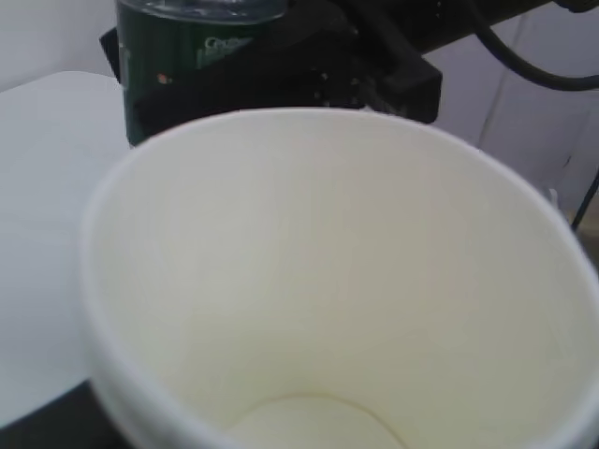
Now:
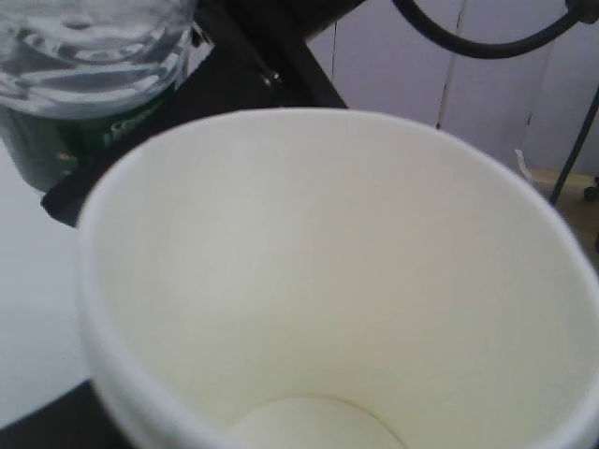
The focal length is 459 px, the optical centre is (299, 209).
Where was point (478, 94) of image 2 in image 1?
[520, 128]
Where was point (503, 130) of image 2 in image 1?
[540, 167]
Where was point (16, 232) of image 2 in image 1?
[100, 180]
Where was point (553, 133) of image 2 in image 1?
[591, 176]
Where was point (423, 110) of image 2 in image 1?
[462, 137]
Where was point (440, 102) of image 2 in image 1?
[480, 131]
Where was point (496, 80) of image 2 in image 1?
[539, 116]
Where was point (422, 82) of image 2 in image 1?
[465, 109]
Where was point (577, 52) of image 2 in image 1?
out of view
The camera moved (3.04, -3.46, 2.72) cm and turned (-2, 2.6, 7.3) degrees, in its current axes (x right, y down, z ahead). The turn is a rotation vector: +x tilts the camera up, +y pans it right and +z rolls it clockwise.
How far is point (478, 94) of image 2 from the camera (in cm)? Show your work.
In image 1: (520, 128)
Lens distortion: small
Corrected for the turn = (520, 128) rotated by (2, -2.6, -7.3) degrees = (484, 87)
Shift in y = 87 − 94 = -7 px, too small to triangulate
Estimated depth ≈ 182.7 cm
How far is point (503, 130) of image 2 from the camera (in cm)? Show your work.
In image 1: (540, 167)
Lens distortion: small
Corrected for the turn = (540, 167) rotated by (2, -2.6, -7.3) degrees = (507, 123)
Shift in y = 123 − 130 = -7 px, too small to triangulate
Estimated depth ≈ 194.0 cm
